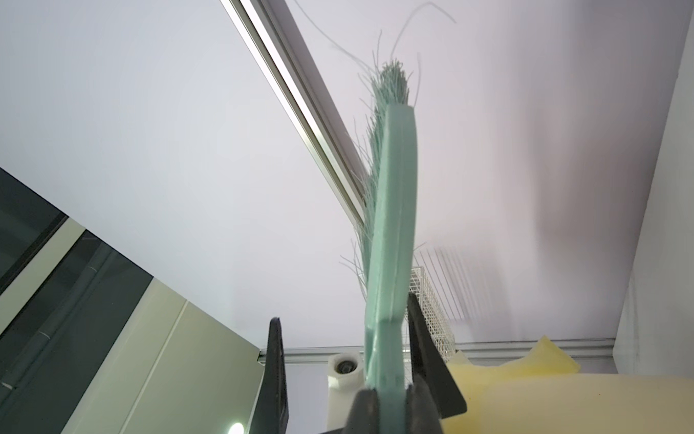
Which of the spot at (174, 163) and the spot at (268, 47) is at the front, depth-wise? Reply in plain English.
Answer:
The spot at (268, 47), by the look of it.
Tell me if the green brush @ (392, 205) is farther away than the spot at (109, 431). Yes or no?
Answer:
no
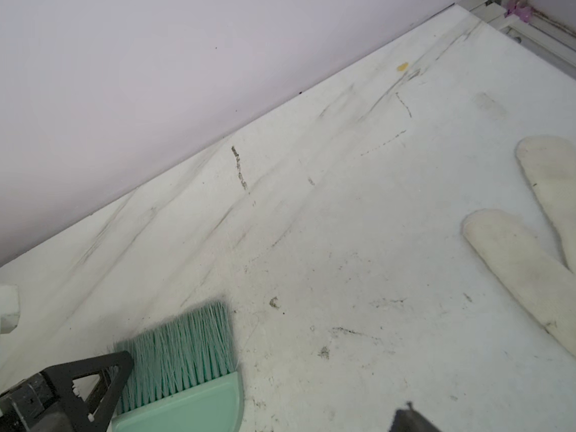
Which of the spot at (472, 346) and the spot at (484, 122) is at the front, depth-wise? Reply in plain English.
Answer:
The spot at (472, 346), by the look of it.
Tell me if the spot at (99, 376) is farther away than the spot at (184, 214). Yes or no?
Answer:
no
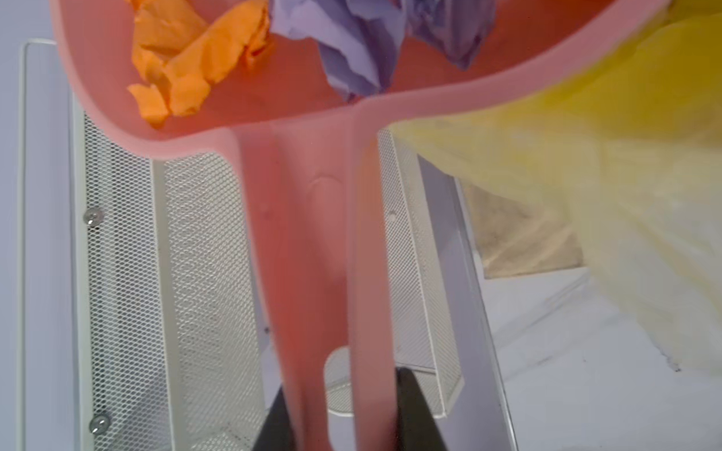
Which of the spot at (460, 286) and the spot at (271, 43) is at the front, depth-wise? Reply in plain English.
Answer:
The spot at (271, 43), by the look of it.
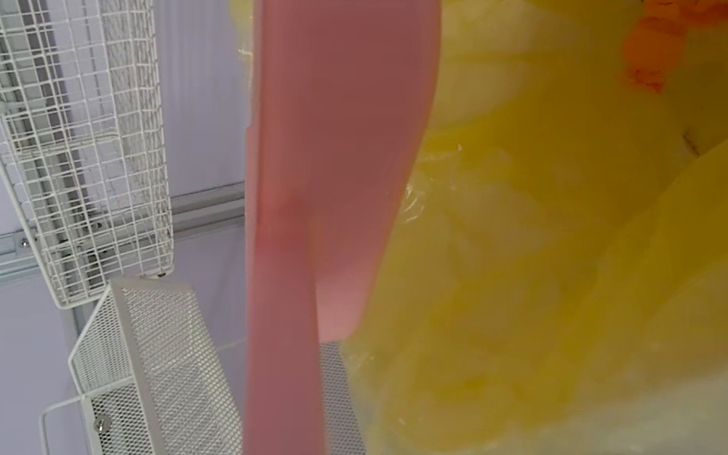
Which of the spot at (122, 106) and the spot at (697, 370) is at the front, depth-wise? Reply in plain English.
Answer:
The spot at (697, 370), by the look of it.
